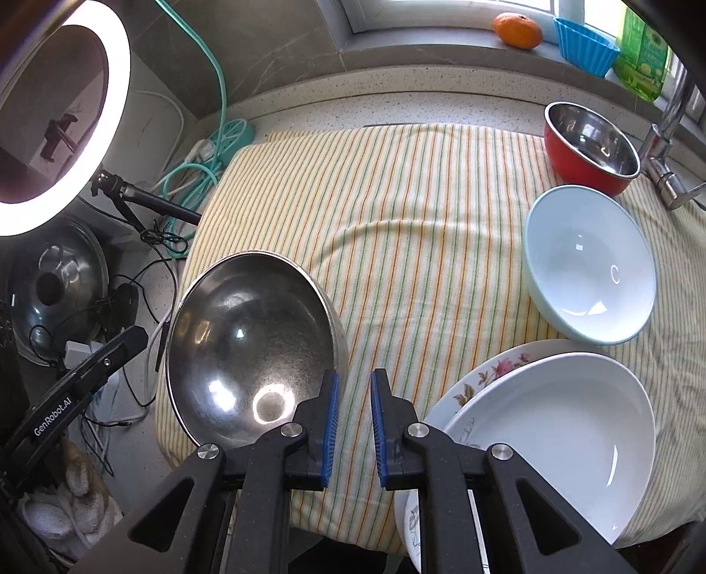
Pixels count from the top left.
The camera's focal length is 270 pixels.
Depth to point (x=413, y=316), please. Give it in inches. 7.9
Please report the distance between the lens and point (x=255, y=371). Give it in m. 0.170
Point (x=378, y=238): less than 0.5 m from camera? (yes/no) Yes.
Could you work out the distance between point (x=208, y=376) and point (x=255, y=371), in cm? 3.5
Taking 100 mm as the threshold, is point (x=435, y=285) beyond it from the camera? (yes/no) Yes.
